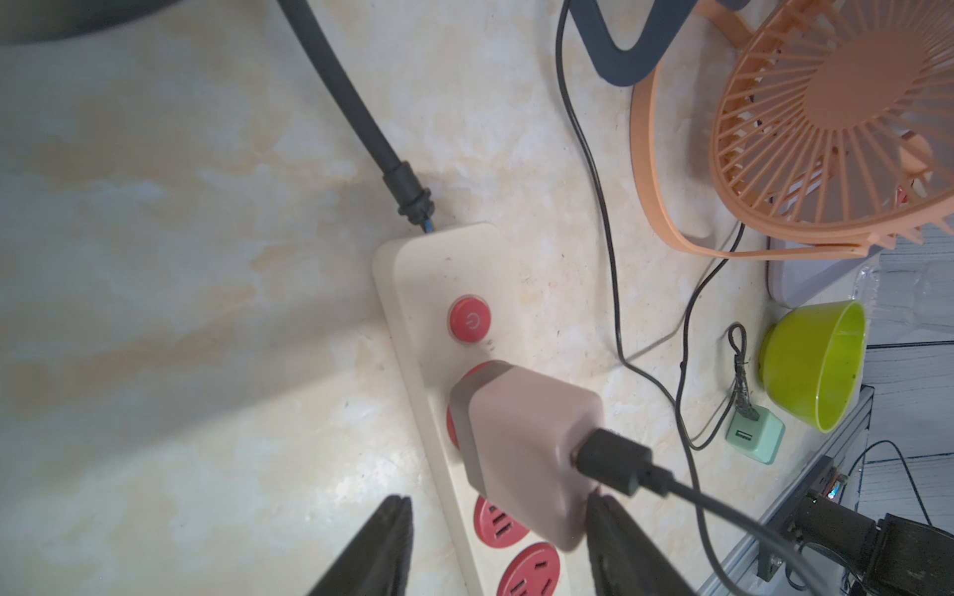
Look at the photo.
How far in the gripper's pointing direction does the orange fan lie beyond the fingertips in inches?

Still 4.2 inches.

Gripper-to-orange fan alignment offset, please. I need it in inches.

The offset is 6.3 inches right and 3.3 inches up.

